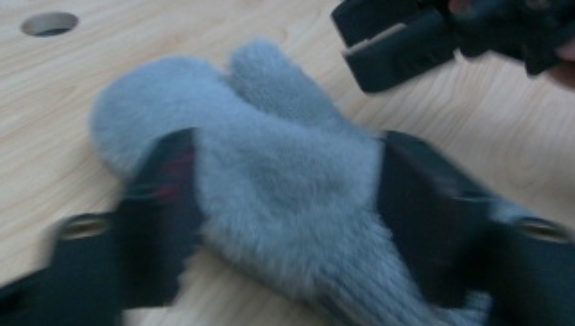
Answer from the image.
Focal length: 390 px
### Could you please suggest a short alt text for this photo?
Fuzzy grey mitten-like item near black gripper

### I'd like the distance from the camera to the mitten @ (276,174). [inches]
6.7

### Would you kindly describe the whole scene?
A fuzzy, grey-blue fabric item shaped like a mitten or glove lies on a pale wood-grain surface with a round hole in the upper left. Blurry black gripper jaws reach in from the bottom corners. Another black device enters at the upper right, where a bit of what looks like a hand can be seen.

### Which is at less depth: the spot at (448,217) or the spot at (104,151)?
spot at (448,217)

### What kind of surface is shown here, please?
A light wood-grain surface

